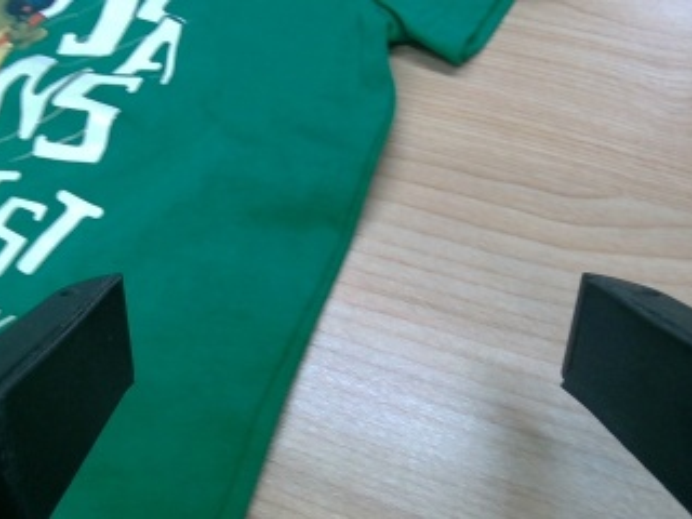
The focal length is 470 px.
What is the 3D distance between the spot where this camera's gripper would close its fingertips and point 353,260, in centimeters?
2.8

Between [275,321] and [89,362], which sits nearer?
[89,362]

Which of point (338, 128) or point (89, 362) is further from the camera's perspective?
point (338, 128)

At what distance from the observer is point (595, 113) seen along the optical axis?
0.542 ft

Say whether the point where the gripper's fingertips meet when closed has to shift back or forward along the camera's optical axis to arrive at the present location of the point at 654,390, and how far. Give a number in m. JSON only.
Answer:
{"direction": "back", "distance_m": 0.038}

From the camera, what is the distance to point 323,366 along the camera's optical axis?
0.125 metres

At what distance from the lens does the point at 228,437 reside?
115 millimetres

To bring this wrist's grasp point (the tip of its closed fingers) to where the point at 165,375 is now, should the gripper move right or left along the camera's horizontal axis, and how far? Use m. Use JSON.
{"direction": "left", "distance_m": 0.047}

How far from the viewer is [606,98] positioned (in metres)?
0.168

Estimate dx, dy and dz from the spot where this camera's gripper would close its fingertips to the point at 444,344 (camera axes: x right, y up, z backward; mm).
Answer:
(27, -16, -15)

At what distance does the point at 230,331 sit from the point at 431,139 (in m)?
0.092

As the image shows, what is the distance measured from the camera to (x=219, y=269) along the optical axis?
0.137 meters

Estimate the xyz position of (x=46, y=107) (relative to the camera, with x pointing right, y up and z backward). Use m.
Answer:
(-0.115, 0.059, -0.170)

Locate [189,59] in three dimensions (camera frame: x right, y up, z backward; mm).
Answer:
(-63, 81, -184)

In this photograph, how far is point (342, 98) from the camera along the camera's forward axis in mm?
169

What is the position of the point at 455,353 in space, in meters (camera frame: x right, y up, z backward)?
(0.028, -0.025, -0.126)

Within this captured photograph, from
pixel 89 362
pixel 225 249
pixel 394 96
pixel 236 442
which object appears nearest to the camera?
pixel 89 362

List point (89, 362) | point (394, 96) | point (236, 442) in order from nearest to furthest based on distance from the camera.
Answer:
1. point (89, 362)
2. point (236, 442)
3. point (394, 96)

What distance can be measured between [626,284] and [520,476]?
0.054m

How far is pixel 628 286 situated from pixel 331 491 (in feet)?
0.251

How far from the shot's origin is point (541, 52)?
18.1cm

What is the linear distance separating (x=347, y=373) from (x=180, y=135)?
4.03 inches

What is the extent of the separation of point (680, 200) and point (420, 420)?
0.103 meters

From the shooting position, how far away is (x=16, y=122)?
168mm

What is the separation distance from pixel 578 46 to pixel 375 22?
0.076 meters

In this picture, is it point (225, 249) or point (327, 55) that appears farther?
point (327, 55)

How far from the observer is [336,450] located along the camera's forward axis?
115 millimetres
